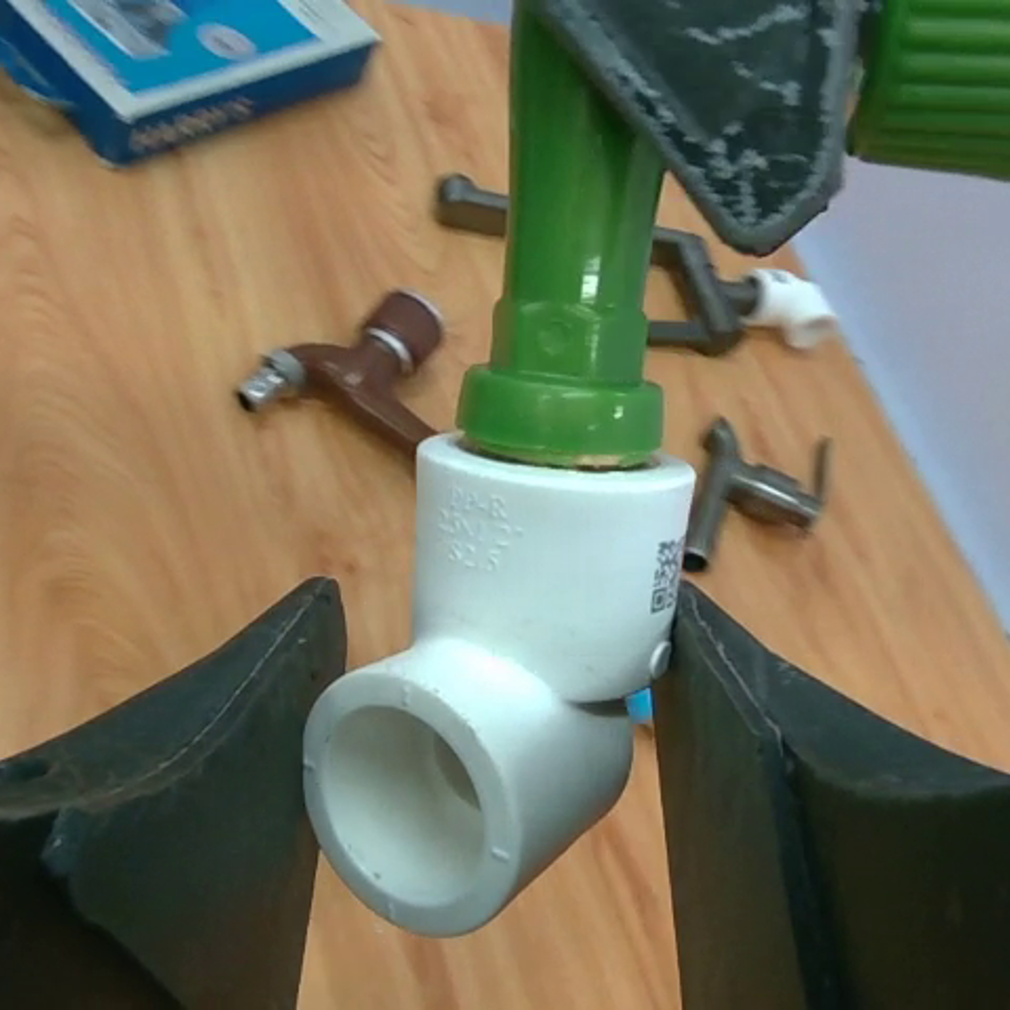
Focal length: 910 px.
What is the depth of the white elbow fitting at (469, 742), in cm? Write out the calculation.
Physical span: about 6.1 cm
Opposite edges: (406, 929), (561, 471)
Apparent span = sqrt((561 - 406)^2 + (929 - 471)^2) = 484 px
Depth = focal length * physical span / apparent span = 910 * 6.1 / 484 = 11.5 cm
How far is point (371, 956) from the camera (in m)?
0.325
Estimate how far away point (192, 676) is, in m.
0.104
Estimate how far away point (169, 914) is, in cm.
7.3
